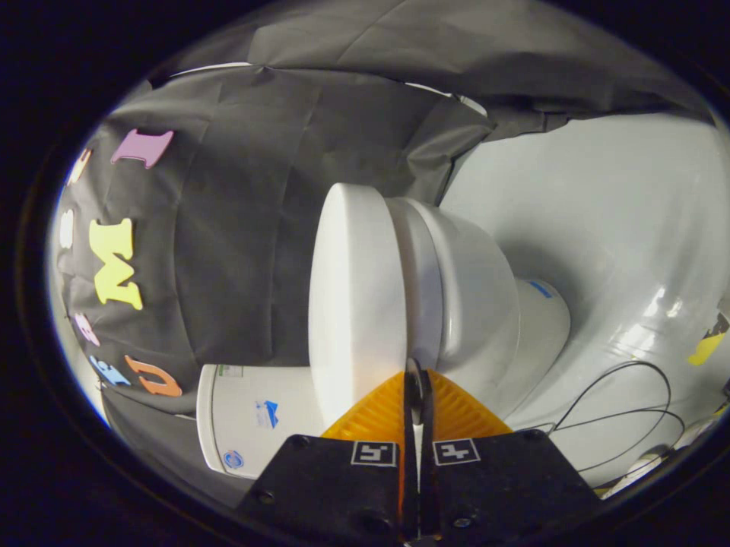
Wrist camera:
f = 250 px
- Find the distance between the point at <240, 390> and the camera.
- 438 millimeters.
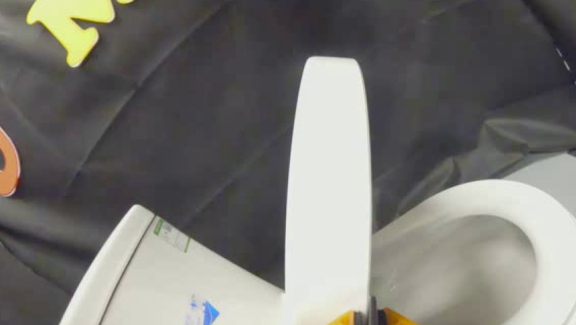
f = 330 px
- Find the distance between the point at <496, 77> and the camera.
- 811 millimeters.
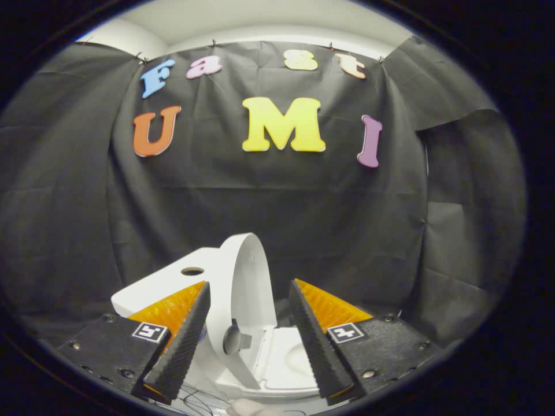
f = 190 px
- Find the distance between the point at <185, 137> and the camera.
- 794 millimeters.
